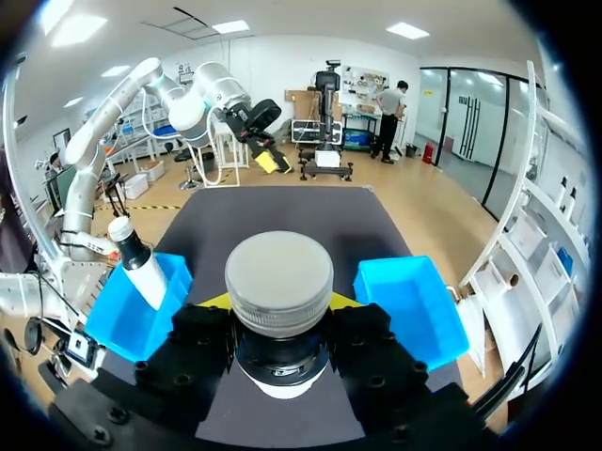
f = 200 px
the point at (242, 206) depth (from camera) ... 618 millimetres
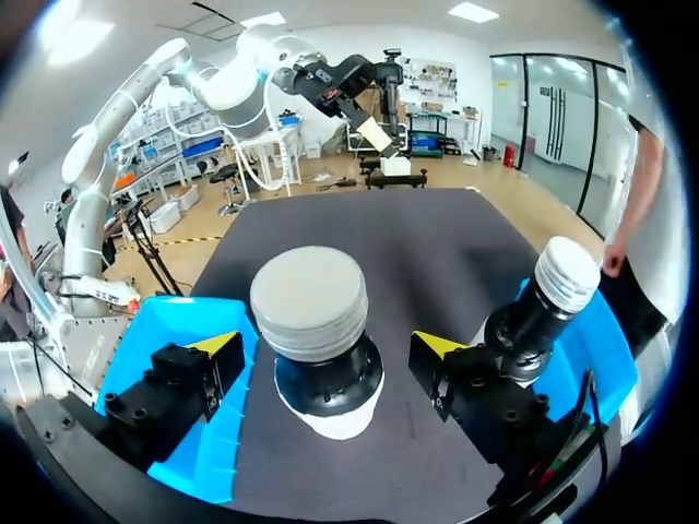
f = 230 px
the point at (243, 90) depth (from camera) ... 293 millimetres
